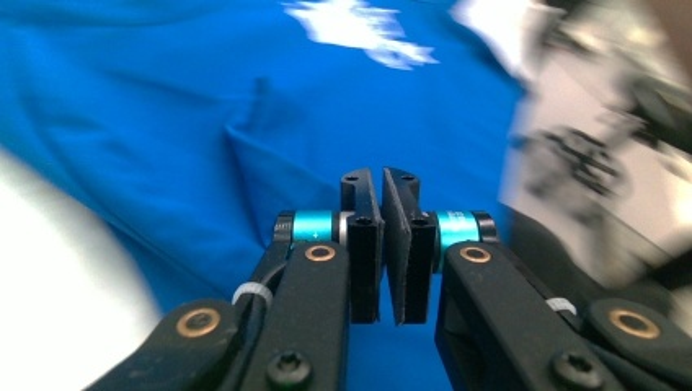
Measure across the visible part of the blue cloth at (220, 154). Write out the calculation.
Real size ≈ 23.8 cm
Edge pixels: (15, 154), (503, 154)
Size in pixels = 503 - 15 = 488 px
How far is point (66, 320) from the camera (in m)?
0.101
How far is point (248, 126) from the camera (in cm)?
16.1
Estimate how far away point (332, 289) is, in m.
0.064
